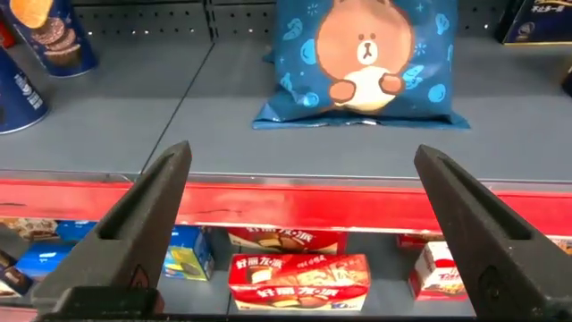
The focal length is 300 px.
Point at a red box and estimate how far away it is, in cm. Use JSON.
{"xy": [305, 282], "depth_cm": 50.4}
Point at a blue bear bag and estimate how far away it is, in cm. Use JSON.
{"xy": [360, 55], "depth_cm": 27.2}
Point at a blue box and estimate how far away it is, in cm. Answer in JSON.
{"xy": [534, 21], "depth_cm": 41.2}
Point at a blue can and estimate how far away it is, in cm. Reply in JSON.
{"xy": [45, 21], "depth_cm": 36.0}
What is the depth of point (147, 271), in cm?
8.3
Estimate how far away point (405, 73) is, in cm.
27.9
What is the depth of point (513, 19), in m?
0.413
